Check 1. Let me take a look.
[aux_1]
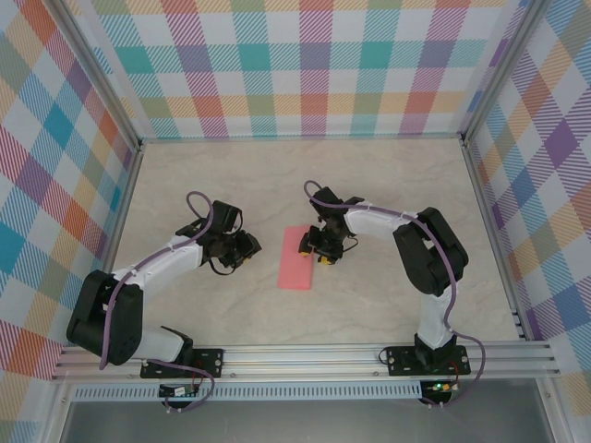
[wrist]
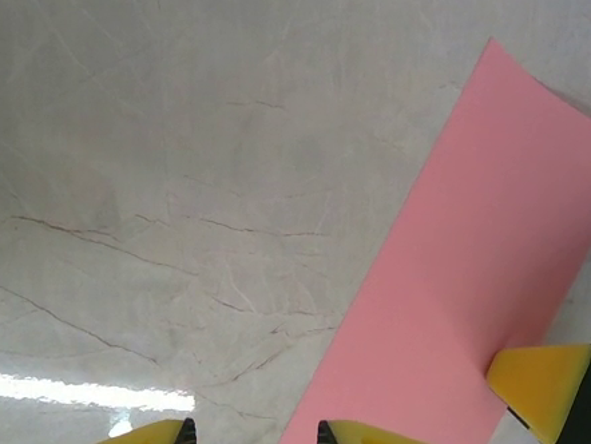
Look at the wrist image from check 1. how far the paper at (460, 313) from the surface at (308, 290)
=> Taking depth into account, the paper at (460, 313) and the surface at (308, 290) are 7.9 cm apart.
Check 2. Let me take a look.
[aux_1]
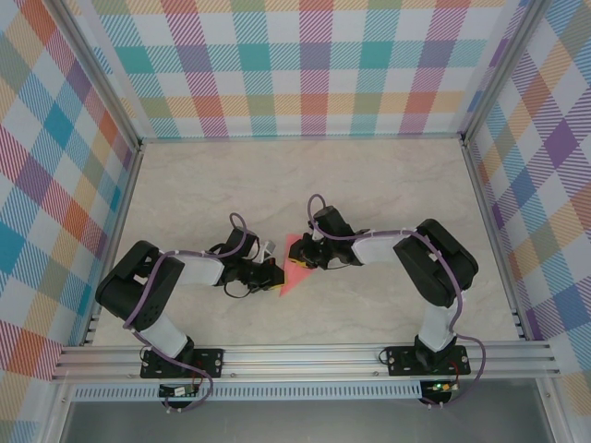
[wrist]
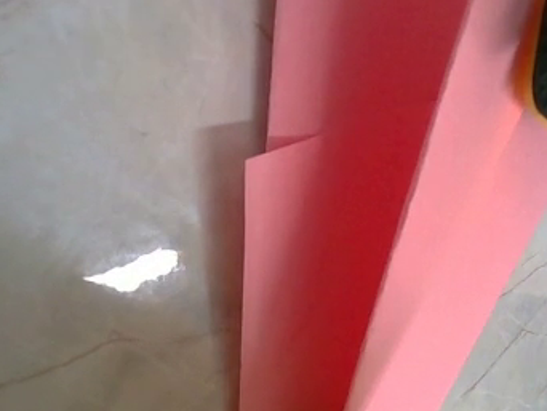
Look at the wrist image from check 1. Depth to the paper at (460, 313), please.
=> Looking through the camera, the paper at (460, 313) is about 21.4 cm away.
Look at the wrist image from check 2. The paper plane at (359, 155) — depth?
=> The paper plane at (359, 155) appears at a camera distance of 7.1 cm.
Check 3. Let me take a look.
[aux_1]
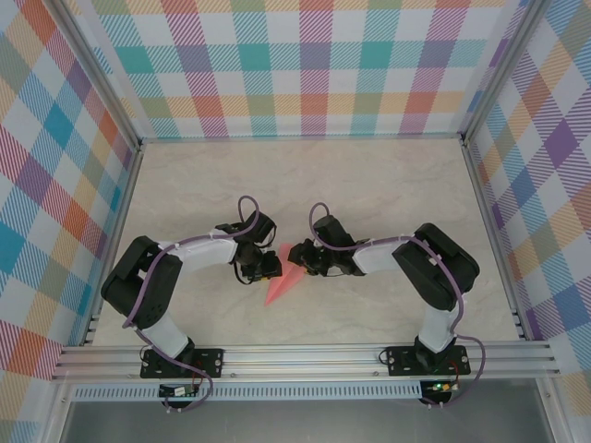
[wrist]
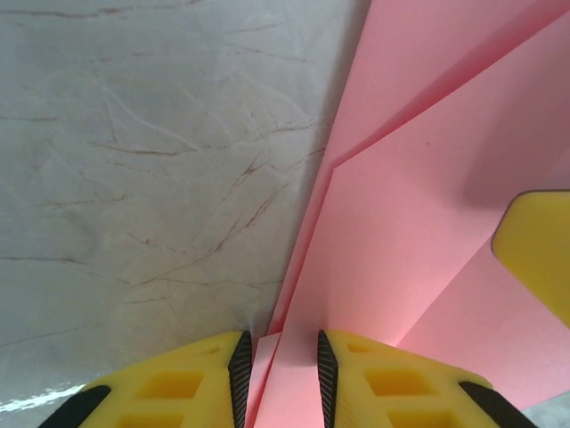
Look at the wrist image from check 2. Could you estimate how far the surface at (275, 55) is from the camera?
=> The surface at (275, 55) lies at roughly 6.4 cm from the camera.
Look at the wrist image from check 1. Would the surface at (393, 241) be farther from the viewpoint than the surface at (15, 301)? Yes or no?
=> Yes
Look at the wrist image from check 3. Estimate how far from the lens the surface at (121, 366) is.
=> The distance from the camera to the surface at (121, 366) is 8.2 cm.
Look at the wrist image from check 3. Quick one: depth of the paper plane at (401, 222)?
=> Along the camera's viewing axis, the paper plane at (401, 222) is 8.9 cm out.
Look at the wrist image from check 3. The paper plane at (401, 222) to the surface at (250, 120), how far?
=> A straight line from the paper plane at (401, 222) to the surface at (250, 120) would be 4.7 cm long.
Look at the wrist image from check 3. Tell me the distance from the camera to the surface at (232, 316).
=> The z-distance from the camera to the surface at (232, 316) is 8.8 cm.
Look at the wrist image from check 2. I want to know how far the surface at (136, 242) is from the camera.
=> In camera coordinates, the surface at (136, 242) has a depth of 6.0 cm.
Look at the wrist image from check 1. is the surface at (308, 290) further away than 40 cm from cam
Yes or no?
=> No
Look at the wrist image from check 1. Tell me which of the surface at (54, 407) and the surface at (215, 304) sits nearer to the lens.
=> The nearer to the camera, of the surface at (54, 407) and the surface at (215, 304), is the surface at (54, 407).
